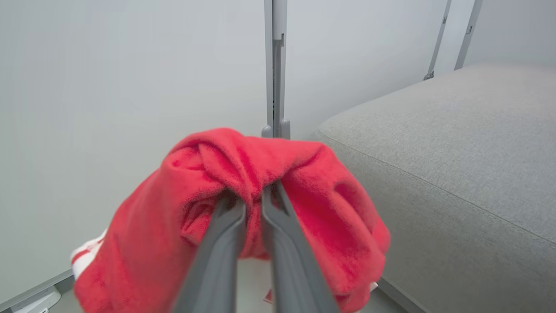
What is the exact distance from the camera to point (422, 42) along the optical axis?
126.3 cm

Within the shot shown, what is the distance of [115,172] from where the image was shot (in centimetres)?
55.1

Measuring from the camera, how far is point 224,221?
0.07m

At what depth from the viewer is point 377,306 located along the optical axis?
0.58 meters

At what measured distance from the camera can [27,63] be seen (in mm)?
382

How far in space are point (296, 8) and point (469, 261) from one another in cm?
68.9

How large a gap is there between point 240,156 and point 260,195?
0.02 m

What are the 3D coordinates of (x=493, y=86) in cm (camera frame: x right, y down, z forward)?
(55.4, -18.2, 67.9)

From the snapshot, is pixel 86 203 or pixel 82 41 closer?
pixel 82 41

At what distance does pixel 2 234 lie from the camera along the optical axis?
0.44 metres

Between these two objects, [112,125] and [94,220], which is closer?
[112,125]

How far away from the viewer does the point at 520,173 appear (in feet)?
1.25

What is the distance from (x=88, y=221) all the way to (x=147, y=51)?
402mm

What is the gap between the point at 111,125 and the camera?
1.671 ft

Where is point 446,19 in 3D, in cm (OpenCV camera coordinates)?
(82.4, -67.0, 128.3)

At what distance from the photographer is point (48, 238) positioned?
50.0 centimetres

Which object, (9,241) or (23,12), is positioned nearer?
(23,12)

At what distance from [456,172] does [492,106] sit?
282mm

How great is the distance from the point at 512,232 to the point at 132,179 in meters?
0.69

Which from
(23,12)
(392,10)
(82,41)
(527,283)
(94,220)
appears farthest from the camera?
(392,10)

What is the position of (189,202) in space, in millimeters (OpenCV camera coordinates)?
(-29, 15, 83)

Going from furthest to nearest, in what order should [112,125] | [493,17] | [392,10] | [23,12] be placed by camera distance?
[493,17] → [392,10] → [112,125] → [23,12]

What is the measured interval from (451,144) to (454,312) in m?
0.27
